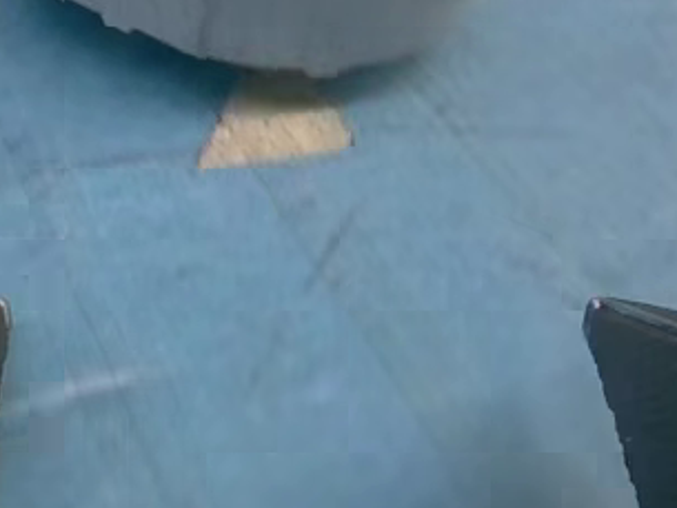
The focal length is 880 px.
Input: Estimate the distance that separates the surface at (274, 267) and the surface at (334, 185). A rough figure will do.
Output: 2 centimeters
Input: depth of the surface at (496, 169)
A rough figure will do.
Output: 16 centimeters
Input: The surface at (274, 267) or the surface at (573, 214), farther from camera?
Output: The surface at (573, 214)
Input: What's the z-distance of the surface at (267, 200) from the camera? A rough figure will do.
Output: 14 centimeters
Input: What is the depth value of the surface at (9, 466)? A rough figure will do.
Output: 9 centimeters
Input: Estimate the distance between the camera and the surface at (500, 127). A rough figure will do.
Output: 17 centimeters
